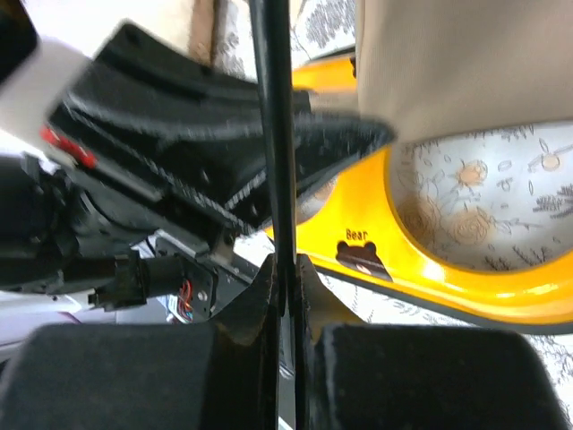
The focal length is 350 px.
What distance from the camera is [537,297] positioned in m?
0.19

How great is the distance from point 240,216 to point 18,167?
119 mm

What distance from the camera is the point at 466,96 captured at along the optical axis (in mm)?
143

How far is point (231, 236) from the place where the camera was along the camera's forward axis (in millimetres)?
178

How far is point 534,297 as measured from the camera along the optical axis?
0.19 meters

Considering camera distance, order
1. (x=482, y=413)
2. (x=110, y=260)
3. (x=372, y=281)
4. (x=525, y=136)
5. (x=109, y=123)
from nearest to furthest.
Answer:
(x=482, y=413), (x=109, y=123), (x=525, y=136), (x=110, y=260), (x=372, y=281)

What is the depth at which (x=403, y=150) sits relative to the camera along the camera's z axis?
28.9cm

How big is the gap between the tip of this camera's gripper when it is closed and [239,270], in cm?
32.5

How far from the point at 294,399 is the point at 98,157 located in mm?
332

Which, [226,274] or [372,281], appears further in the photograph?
[226,274]

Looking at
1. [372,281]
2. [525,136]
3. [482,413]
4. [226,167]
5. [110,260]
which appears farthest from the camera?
[372,281]

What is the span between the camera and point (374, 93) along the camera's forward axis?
134 mm

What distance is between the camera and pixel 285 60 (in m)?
0.06

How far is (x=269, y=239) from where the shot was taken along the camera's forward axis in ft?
1.36

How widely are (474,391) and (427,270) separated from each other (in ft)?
0.71

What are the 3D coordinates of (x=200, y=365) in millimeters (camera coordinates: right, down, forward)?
(-10, 16, 37)

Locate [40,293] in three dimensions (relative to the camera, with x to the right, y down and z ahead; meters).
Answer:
(-0.179, 0.054, 0.249)

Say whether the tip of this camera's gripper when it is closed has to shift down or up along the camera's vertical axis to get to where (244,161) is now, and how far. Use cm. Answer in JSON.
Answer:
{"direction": "up", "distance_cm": 4.5}

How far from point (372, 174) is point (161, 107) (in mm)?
167

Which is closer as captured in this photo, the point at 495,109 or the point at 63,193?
the point at 495,109

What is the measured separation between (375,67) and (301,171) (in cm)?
5.2

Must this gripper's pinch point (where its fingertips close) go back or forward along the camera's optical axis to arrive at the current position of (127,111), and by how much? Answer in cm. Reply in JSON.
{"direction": "back", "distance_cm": 2.2}

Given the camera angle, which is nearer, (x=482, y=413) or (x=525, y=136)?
(x=482, y=413)

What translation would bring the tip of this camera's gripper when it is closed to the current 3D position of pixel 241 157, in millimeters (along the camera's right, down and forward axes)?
(-20, -47, 7)

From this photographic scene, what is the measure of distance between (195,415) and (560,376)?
1.33 inches

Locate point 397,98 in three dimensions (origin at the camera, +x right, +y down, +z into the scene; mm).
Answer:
(42, -47, 137)

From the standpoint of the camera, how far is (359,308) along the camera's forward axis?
0.32 metres
